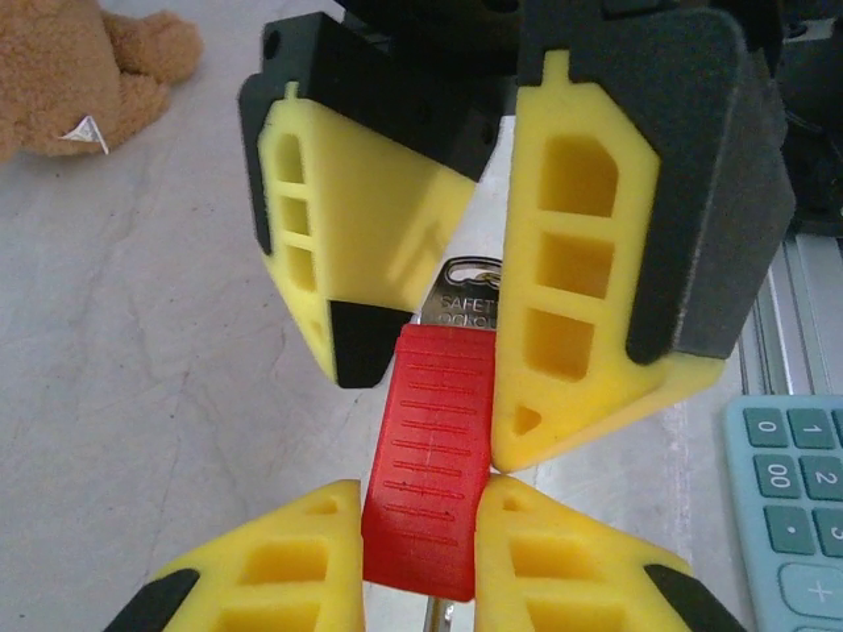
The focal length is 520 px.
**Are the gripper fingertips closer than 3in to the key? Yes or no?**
yes

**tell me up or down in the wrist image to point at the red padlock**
up

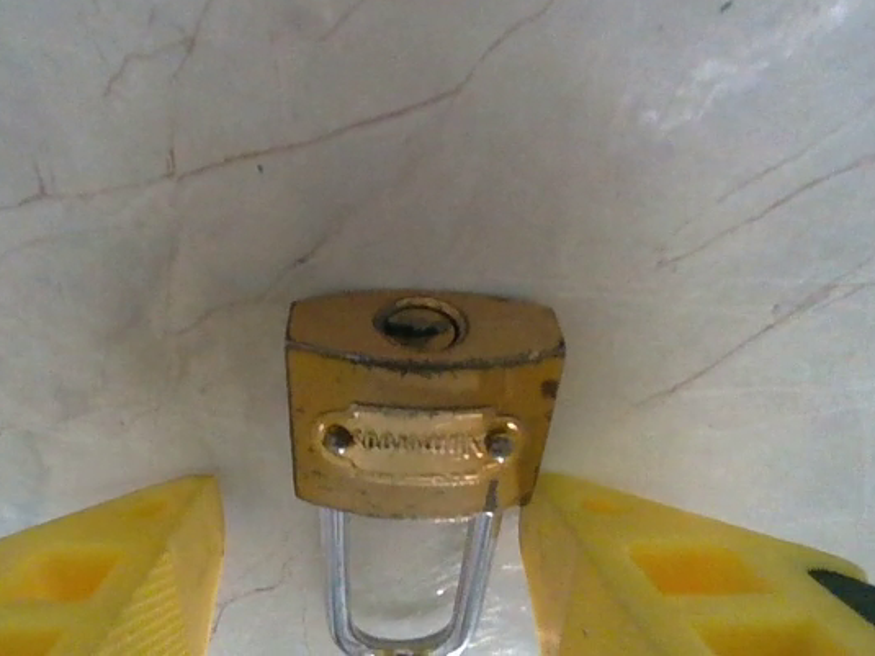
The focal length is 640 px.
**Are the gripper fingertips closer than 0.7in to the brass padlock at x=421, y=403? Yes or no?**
no

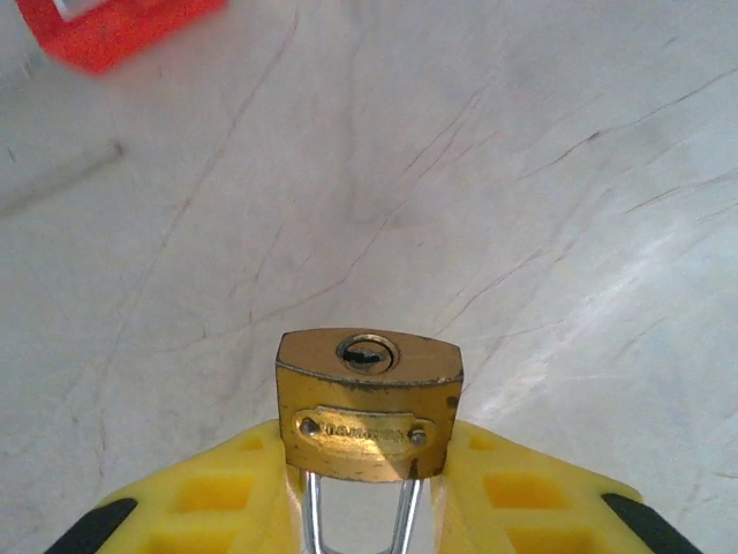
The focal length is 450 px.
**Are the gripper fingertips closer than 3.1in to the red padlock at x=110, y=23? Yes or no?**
no

